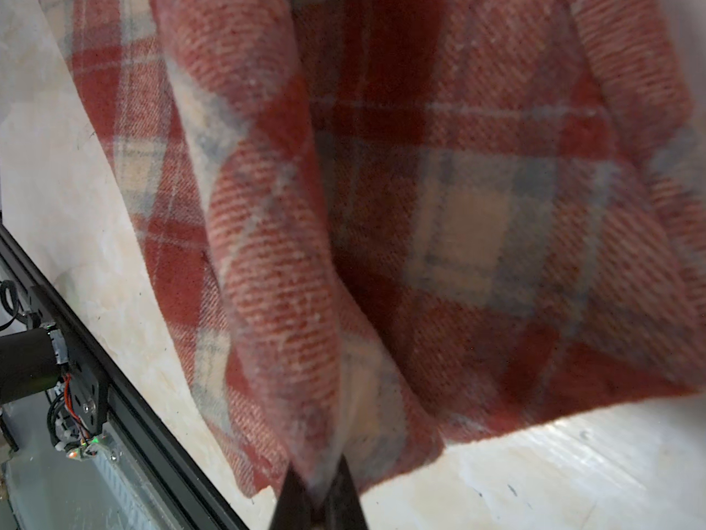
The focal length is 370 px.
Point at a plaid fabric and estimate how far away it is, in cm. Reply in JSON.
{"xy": [396, 136], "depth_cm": 12.5}
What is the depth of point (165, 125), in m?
0.20
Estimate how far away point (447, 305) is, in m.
0.12
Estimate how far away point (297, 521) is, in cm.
7.2
